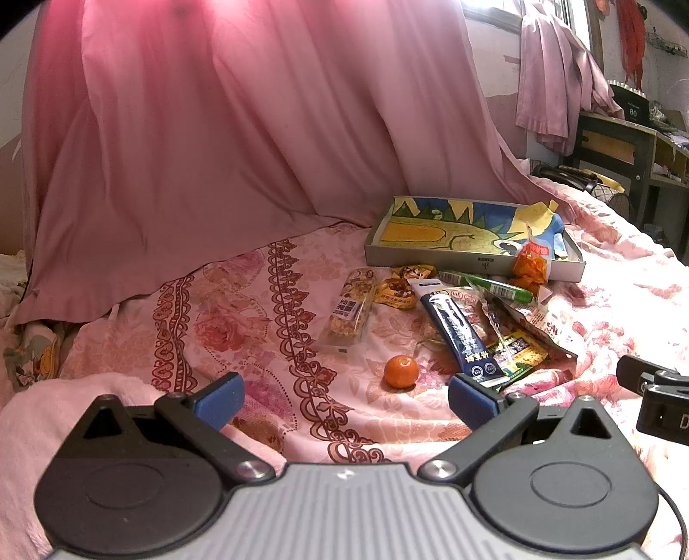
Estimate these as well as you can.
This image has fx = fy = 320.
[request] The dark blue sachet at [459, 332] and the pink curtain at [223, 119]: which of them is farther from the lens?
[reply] My answer is the pink curtain.
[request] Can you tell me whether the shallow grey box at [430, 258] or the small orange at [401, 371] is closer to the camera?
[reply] The small orange is closer.
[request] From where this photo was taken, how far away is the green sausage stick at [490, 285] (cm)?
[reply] Approximately 39.3 cm.
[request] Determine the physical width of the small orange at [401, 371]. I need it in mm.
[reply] 33 mm wide.
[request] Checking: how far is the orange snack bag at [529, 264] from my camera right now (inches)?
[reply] 14.9 in.
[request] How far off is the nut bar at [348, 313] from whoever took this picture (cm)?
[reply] It's 34.8 cm away.
